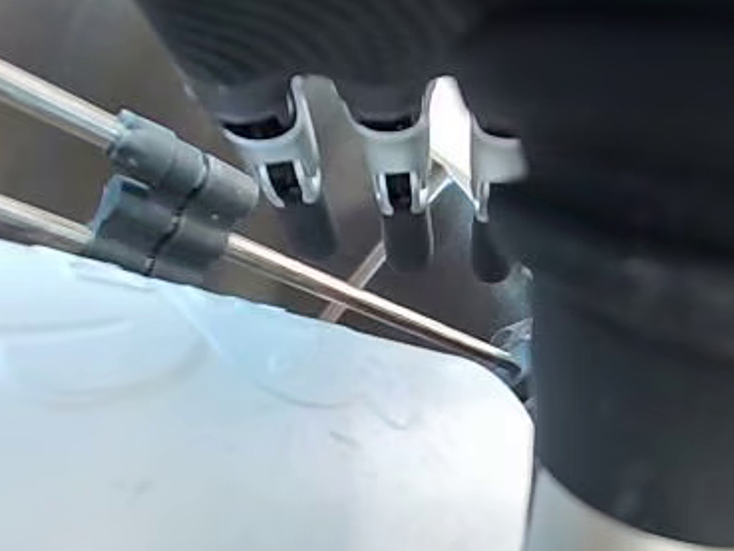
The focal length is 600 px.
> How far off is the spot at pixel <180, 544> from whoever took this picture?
Approx. 3.1 inches
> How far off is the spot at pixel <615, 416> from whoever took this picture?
Approx. 2.2 inches
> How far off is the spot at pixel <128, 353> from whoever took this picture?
Approx. 3.5 inches
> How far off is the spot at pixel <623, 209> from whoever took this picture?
Approx. 2.0 inches
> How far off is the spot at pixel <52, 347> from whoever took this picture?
Approx. 3.5 inches
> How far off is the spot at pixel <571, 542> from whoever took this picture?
Approx. 2.5 inches
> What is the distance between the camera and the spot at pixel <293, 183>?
Approx. 6.2 inches
